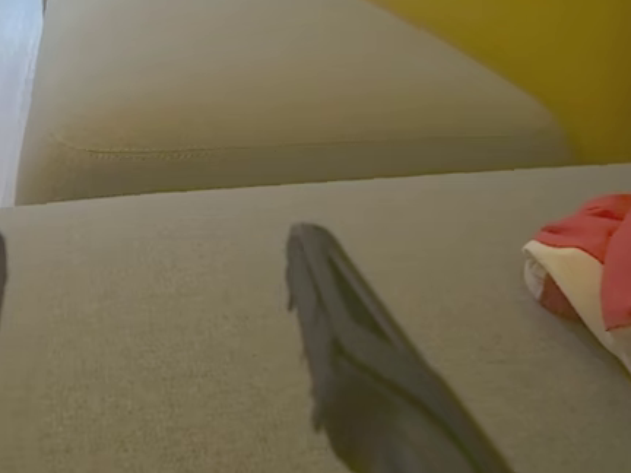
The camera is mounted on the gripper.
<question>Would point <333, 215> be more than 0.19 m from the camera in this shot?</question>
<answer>yes</answer>
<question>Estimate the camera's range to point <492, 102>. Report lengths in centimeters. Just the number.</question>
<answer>79</answer>
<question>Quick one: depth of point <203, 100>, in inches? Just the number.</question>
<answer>28</answer>
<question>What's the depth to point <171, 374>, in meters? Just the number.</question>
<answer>0.33</answer>
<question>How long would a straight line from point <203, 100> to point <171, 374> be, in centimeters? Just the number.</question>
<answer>44</answer>
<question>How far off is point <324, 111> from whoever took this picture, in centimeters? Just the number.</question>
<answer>74</answer>
